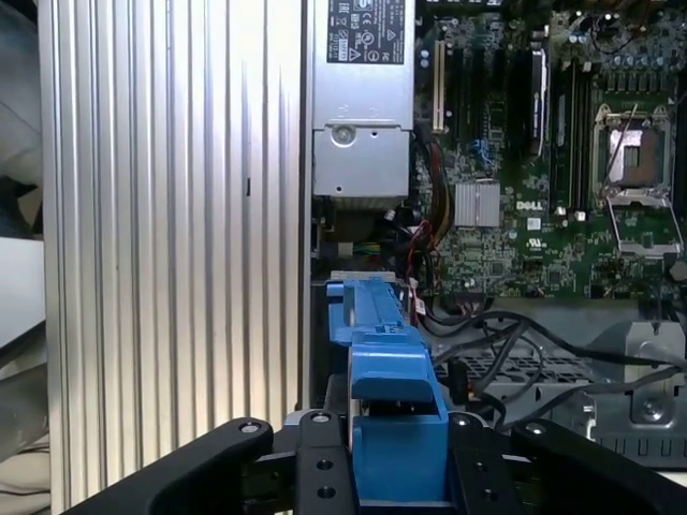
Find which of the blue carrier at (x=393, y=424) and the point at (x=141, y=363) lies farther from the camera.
My answer is the point at (x=141, y=363).

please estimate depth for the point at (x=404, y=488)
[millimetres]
It's about 105mm away.

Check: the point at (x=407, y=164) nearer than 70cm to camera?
Yes

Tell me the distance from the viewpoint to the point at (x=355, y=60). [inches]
Looks like 11in.

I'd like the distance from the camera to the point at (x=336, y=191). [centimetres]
Roughly 28cm from the viewpoint.

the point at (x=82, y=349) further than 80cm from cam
No

